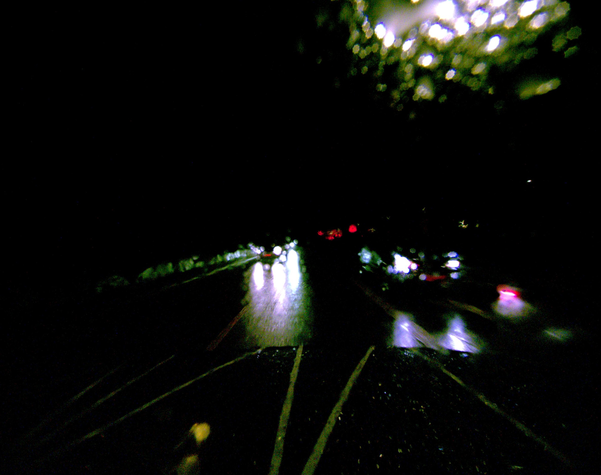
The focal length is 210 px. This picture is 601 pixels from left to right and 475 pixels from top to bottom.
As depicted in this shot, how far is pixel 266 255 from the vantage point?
49.5ft

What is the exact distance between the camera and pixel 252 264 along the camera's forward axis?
48.5ft

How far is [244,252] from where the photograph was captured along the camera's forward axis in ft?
63.5

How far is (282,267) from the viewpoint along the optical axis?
12632 mm

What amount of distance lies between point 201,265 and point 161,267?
305 cm

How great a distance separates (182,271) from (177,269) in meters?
0.32

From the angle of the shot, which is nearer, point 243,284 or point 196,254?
point 243,284

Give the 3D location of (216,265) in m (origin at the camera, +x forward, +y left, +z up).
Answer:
(12.98, 5.21, -1.57)

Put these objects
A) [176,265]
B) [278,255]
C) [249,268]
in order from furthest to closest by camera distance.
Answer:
[278,255] → [249,268] → [176,265]

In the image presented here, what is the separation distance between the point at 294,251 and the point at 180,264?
17.9 m

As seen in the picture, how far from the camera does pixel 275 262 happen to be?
1528cm

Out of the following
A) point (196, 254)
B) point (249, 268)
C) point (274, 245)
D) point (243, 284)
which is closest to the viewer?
point (243, 284)

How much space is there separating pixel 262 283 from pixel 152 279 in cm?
406

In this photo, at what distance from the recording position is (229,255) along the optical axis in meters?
15.7

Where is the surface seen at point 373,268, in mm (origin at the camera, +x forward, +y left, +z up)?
(6654, -2261, -889)

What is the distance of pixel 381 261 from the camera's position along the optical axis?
606 cm

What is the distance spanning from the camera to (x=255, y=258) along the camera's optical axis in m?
18.5

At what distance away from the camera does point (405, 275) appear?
521 centimetres

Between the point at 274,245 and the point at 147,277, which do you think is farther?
the point at 274,245

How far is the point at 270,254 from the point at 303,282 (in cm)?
739

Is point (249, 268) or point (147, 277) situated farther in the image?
point (249, 268)

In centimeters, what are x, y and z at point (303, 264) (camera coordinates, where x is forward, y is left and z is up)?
(1386, -13, -158)

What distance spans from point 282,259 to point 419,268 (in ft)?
38.7
